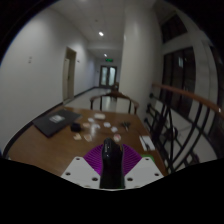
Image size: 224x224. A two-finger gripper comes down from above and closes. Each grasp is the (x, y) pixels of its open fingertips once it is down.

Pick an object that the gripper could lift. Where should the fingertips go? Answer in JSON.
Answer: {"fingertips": [[93, 117], [105, 118]]}

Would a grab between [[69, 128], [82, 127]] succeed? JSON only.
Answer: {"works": true}

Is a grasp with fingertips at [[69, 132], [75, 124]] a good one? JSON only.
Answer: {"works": true}

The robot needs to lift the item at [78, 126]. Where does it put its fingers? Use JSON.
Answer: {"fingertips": [[69, 127], [82, 130]]}

